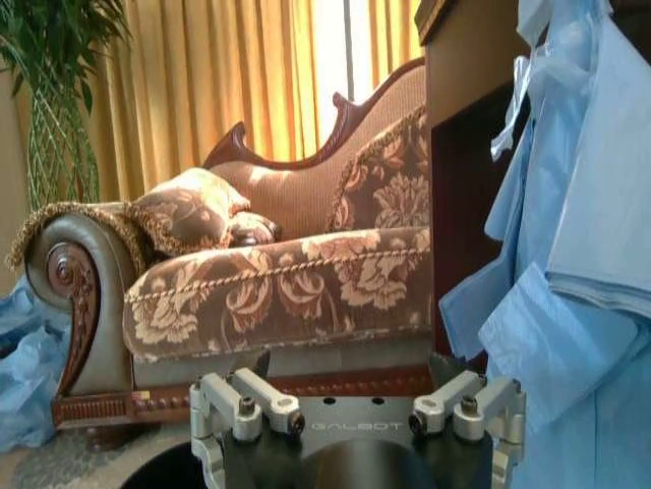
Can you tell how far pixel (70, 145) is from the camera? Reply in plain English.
231.8 centimeters, roughly.
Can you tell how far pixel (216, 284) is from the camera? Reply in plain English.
94.9 centimeters, roughly.
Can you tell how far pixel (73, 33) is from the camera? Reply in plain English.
185.3 centimeters, roughly.
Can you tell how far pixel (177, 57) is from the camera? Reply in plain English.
243.7 centimeters, roughly.
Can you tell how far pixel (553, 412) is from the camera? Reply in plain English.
21.5 centimeters, roughly.
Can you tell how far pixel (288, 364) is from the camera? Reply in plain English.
103.0 centimeters, roughly.
